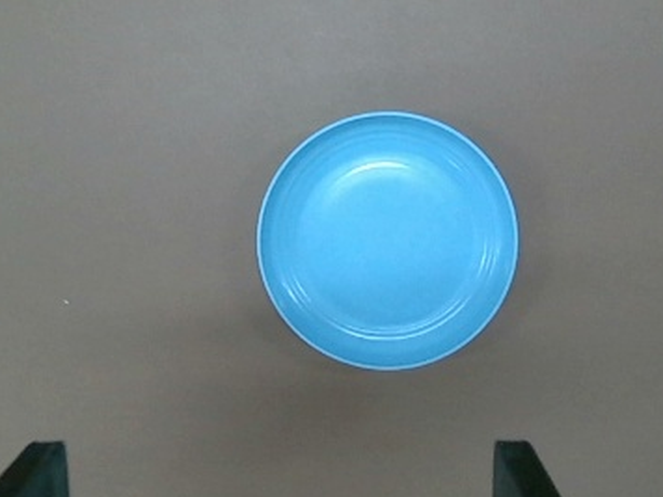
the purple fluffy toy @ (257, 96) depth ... no purple fluffy toy in view
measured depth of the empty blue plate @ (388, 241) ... 0.566 meters
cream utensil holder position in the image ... no cream utensil holder in this image
